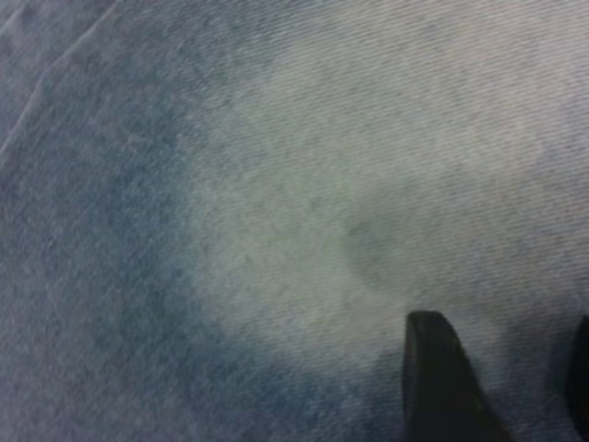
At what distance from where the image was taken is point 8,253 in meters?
0.165

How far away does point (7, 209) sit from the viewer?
166 millimetres

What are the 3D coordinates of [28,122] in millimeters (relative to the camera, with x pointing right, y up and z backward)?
(-79, 31, -165)

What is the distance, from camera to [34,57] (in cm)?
16.5

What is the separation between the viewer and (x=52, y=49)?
0.540ft

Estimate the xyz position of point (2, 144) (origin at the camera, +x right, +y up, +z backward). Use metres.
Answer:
(-0.087, 0.025, -0.165)

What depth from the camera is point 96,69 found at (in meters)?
0.163

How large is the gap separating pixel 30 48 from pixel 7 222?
0.051m

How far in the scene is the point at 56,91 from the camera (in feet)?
0.538

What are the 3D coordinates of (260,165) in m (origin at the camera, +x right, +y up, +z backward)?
(-0.011, 0.017, -0.151)

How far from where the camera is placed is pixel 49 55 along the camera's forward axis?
0.540 feet

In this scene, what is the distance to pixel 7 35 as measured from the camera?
165 mm

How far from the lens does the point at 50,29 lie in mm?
165
